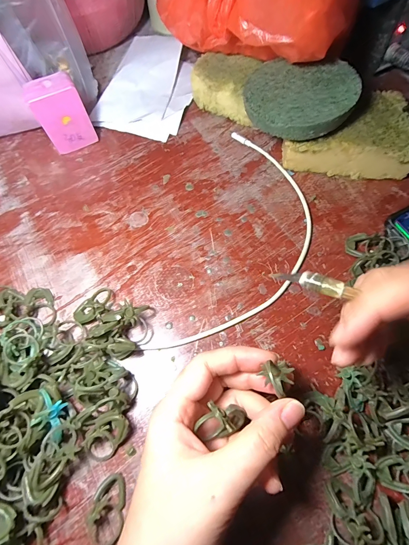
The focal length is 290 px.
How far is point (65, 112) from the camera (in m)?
0.310
